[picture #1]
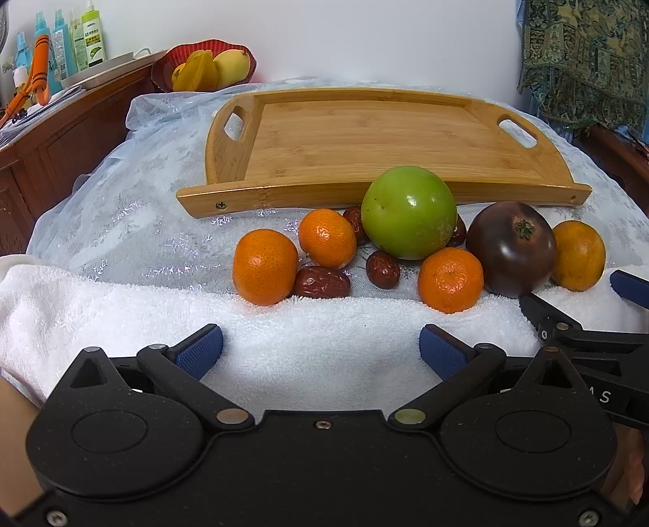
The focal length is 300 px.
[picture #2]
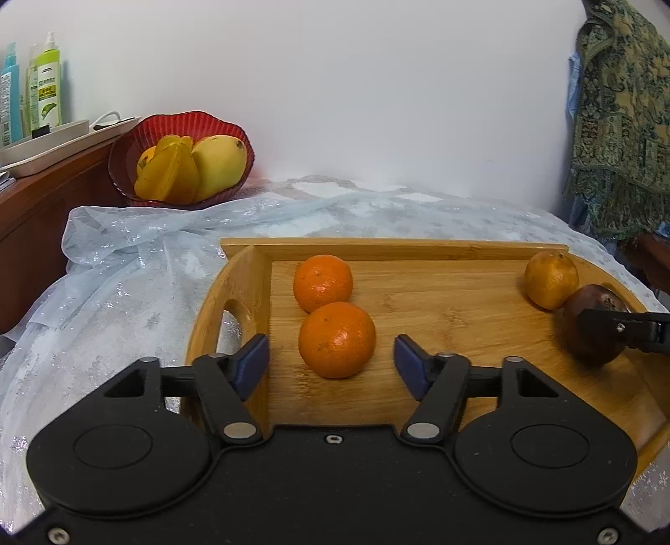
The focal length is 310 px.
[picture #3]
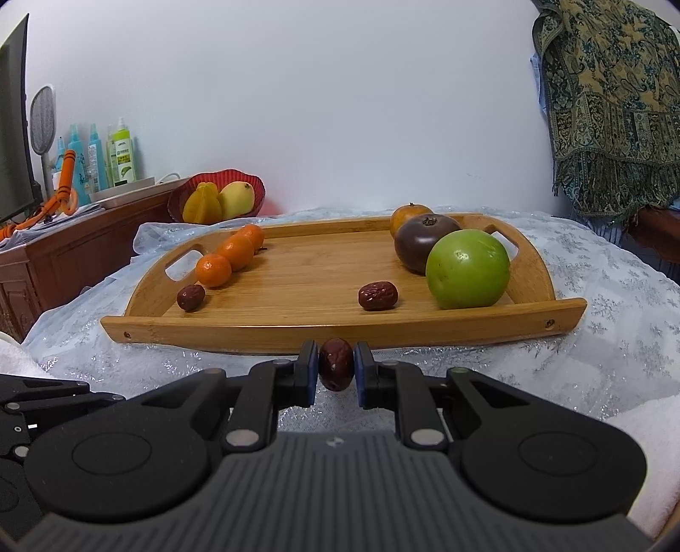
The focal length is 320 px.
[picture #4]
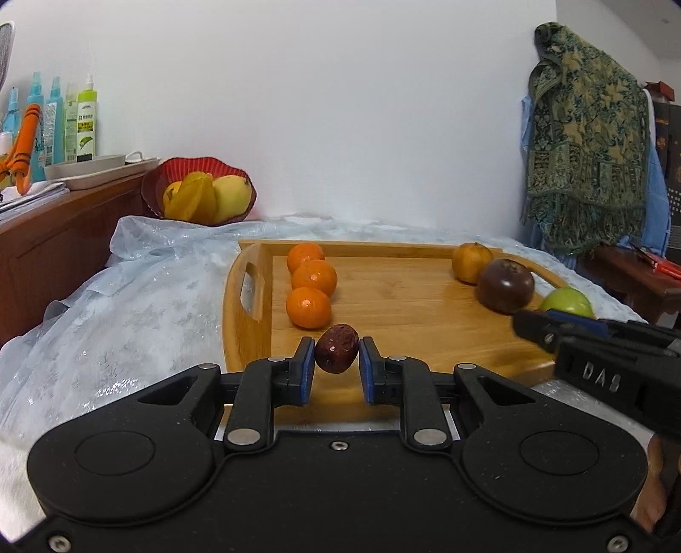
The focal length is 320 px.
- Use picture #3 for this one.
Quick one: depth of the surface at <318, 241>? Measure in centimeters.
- I'd say 40 centimeters.
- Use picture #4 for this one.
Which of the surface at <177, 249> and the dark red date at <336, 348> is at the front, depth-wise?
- The dark red date at <336, 348> is nearer.
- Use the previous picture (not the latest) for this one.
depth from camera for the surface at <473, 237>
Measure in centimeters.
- 19 centimeters or so.
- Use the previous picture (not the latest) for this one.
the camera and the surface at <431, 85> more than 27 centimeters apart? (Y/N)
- Y
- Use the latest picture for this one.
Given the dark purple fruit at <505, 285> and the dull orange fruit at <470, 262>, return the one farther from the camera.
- The dull orange fruit, by depth.
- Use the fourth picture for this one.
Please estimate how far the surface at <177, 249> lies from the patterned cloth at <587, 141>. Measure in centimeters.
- About 97 centimeters.
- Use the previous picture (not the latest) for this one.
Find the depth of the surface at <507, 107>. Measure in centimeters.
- Depth: 60 centimeters.
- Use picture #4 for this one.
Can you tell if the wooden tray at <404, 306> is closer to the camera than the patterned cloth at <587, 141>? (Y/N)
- Y
